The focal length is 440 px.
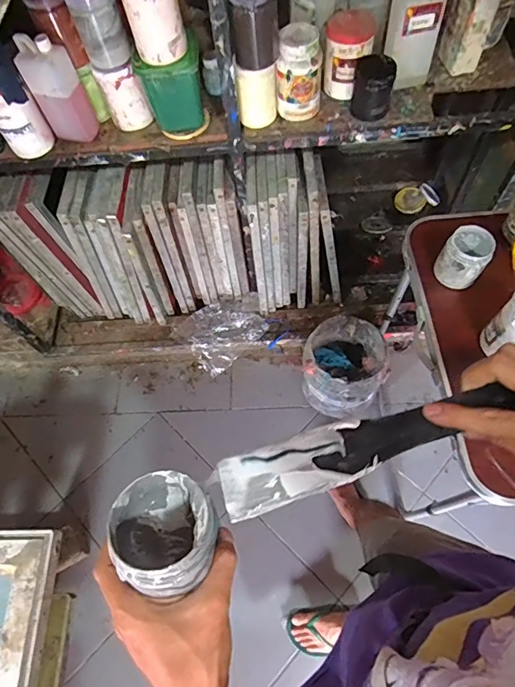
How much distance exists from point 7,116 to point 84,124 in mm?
151

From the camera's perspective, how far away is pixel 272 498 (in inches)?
13.21

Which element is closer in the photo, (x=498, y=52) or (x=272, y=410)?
(x=498, y=52)

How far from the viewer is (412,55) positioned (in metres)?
0.946

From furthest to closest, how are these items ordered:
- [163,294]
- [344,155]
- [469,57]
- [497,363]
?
[344,155] → [163,294] → [469,57] → [497,363]

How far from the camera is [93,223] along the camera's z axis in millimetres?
1130

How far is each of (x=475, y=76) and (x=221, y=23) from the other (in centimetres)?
61.4

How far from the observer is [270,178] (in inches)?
43.62

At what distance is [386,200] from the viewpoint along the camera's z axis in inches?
69.10

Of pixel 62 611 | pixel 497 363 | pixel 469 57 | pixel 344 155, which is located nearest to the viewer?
pixel 497 363

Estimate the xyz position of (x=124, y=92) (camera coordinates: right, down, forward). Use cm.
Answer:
(-28.4, -53.7, 95.1)

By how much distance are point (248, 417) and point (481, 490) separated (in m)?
0.882

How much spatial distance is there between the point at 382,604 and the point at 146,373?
1261mm

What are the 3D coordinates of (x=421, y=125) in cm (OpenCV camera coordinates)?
(36.9, -49.0, 100.1)

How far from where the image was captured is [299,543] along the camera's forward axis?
4.374 ft

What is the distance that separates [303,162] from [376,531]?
86.5cm

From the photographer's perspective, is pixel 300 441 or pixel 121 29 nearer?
pixel 300 441

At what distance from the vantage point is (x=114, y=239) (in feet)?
3.776

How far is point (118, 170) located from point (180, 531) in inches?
40.40

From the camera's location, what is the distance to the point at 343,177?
1923mm

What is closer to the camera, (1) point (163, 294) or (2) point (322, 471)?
(2) point (322, 471)

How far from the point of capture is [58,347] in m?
1.557

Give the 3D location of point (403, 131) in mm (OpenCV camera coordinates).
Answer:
(329, -478, 1001)
